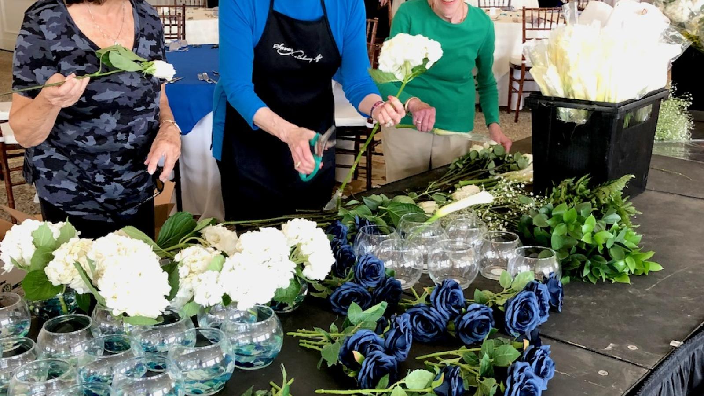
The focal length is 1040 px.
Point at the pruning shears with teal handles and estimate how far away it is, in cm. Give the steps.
Location: (319, 150)
Edge pixels: (305, 181), (333, 125)
Size in pixels = sqrt((333 - 305)^2 + (181 - 125)^2) = 63 px
Actual size: about 18.9 cm
Depth = focal length * actual size / size in pixels = 1040 * 18.9 / 63 = 312.0 cm
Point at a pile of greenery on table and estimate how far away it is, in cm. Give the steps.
Location: (590, 231)
Edge pixels: (544, 206), (660, 269)
Size in pixels = sqrt((660 - 544)^2 + (269 - 206)^2) = 132 px
Actual size: about 34.4 cm
Depth = focal length * actual size / size in pixels = 1040 * 34.4 / 132 = 271.0 cm
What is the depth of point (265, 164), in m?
3.539
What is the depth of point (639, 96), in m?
3.012
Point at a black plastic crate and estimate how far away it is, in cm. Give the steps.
Location: (594, 140)
Edge pixels: (533, 146), (653, 134)
Size in pixels = sqrt((653 - 533)^2 + (146 - 134)^2) = 121 px
Actual size: about 35.3 cm
Depth = focal length * actual size / size in pixels = 1040 * 35.3 / 121 = 303.4 cm
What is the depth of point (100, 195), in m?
3.181
